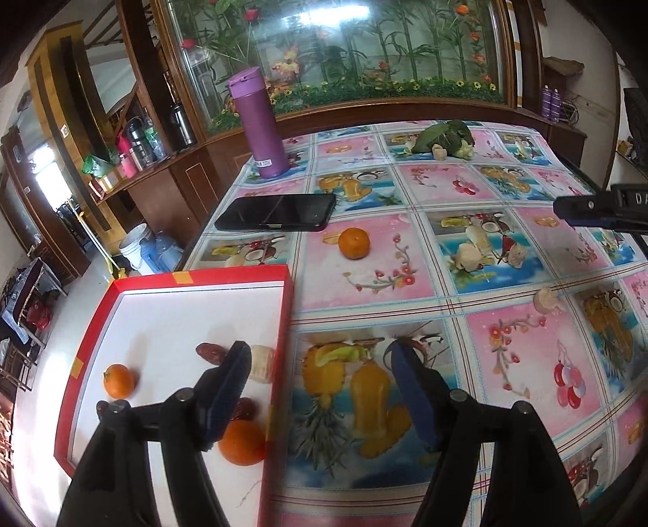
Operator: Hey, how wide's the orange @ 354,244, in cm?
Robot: approx. 3.2 cm
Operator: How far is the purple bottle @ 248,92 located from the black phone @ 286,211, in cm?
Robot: approx. 23.8 cm
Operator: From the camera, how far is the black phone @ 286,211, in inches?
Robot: approx. 12.7 in
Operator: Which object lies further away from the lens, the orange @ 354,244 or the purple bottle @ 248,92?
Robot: the purple bottle
